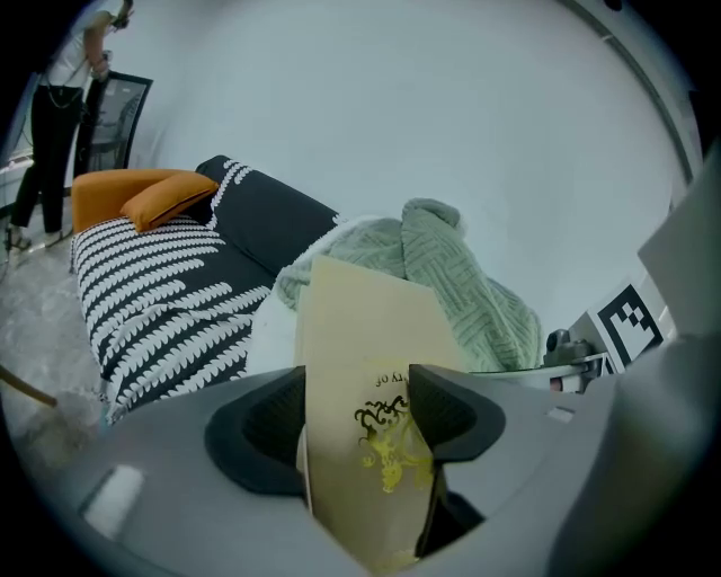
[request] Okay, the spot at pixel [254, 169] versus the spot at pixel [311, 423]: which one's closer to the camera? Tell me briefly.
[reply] Closer: the spot at pixel [311, 423]
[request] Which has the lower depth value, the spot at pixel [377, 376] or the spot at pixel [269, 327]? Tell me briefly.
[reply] The spot at pixel [377, 376], I think.
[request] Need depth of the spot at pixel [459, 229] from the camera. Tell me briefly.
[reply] Approximately 391 mm.
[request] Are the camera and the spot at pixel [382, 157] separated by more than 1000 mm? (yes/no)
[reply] No.
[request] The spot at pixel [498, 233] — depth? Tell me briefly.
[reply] Depth: 445 mm.
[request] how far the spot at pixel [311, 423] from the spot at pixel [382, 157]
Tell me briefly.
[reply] approx 614 mm
